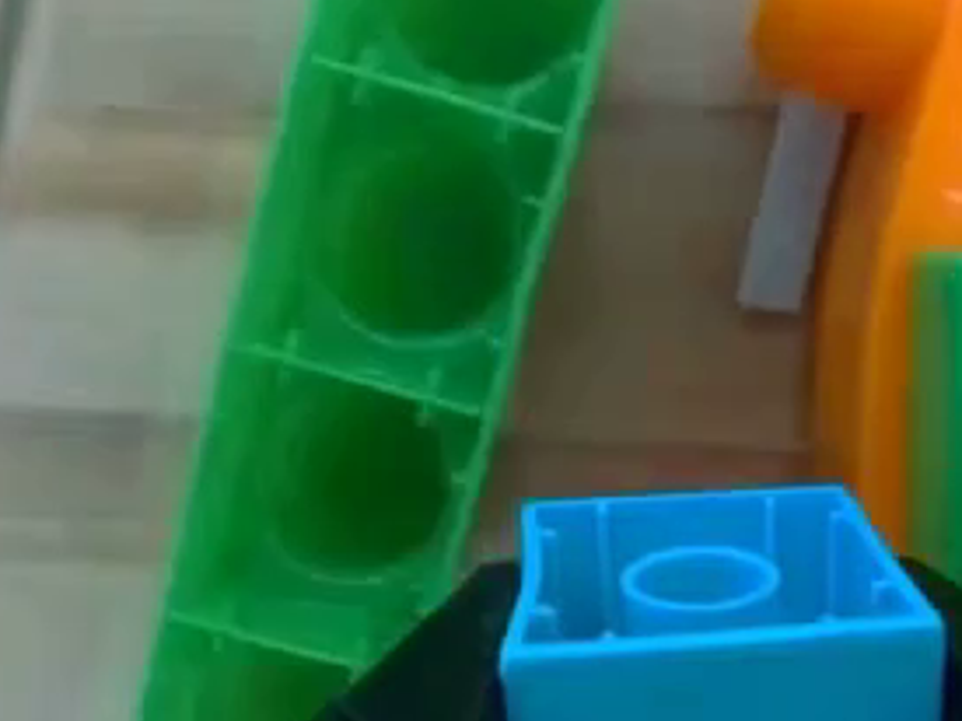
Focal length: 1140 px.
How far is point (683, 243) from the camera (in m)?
0.165
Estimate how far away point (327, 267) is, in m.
0.130
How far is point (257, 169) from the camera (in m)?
0.163
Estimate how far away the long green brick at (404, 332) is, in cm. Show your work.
Physical span ≈ 3.1 cm
Endpoints: (239, 288), (512, 361)
Span in the image = √((512 − 239)² + (361 − 288)²) = 283 px
Depth = focal length × physical span / span in the image = 1140 × 3.1 / 283 = 12.5 cm
